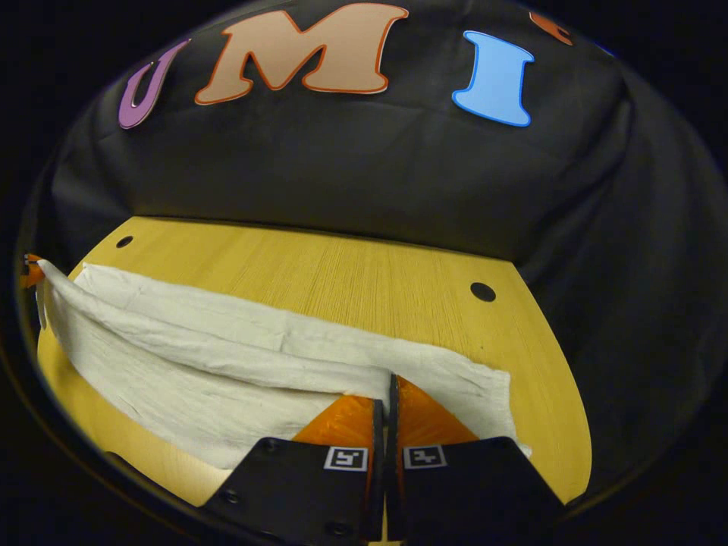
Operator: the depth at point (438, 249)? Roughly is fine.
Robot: ~54 centimeters.
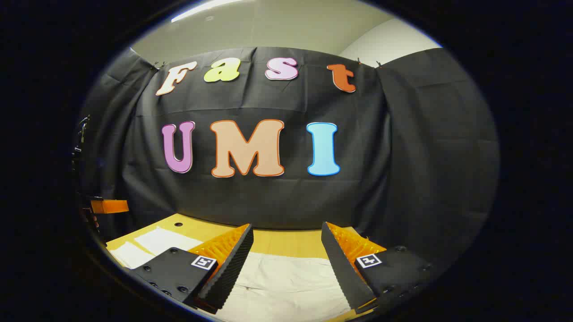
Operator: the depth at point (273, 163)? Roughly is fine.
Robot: ~66 centimeters.
